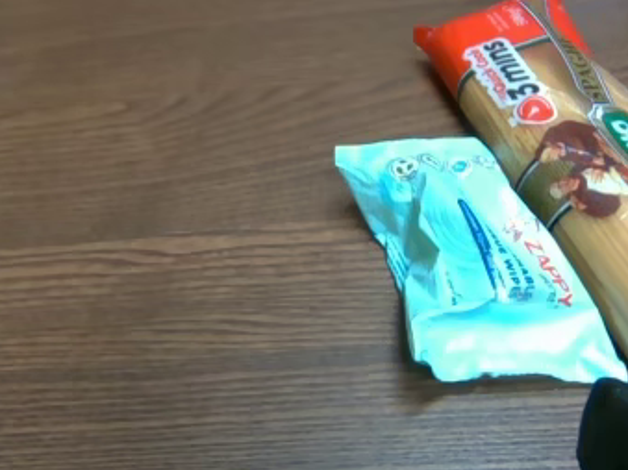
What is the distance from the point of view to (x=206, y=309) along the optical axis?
0.276m

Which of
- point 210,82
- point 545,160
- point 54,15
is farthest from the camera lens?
point 54,15

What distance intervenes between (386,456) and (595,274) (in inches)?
4.46

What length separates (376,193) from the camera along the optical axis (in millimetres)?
289

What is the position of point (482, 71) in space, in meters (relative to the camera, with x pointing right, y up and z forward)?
(0.092, 0.091, 0.339)

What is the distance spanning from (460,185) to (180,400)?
0.497 ft

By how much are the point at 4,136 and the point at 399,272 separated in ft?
0.866

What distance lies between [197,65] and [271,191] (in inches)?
5.50

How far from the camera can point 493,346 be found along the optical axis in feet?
0.794

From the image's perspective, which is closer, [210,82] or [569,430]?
[569,430]

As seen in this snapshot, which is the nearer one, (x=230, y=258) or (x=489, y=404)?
(x=489, y=404)

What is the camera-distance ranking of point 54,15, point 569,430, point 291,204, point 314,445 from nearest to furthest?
point 569,430, point 314,445, point 291,204, point 54,15

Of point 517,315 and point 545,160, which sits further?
point 545,160

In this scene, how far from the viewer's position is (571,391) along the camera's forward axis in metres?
0.248

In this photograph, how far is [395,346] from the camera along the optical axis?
0.861ft

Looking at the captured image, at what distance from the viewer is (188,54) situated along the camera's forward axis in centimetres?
42.0

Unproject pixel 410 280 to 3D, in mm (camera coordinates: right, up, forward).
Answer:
(39, -19, 260)

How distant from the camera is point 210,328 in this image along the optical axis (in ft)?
0.885

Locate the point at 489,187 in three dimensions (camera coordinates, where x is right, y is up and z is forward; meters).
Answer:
(0.077, 0.021, 0.274)

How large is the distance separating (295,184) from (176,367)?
0.398ft

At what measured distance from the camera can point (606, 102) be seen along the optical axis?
1.015 ft

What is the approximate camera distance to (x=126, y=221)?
31.4 cm

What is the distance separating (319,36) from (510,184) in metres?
0.195
